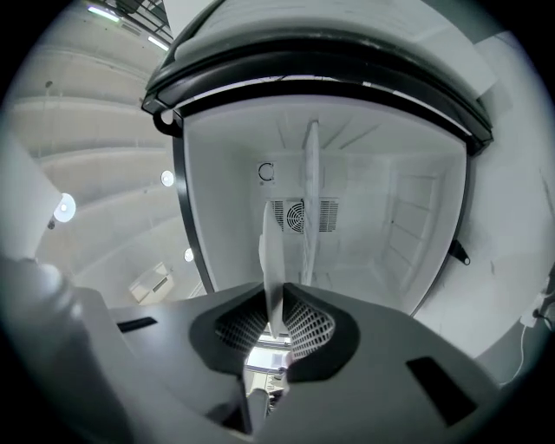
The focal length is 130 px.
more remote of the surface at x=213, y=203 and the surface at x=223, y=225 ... surface at x=223, y=225
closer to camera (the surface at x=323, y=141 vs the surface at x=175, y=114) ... surface at x=175, y=114
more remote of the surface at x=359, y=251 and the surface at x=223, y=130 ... surface at x=359, y=251
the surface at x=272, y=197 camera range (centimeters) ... 35
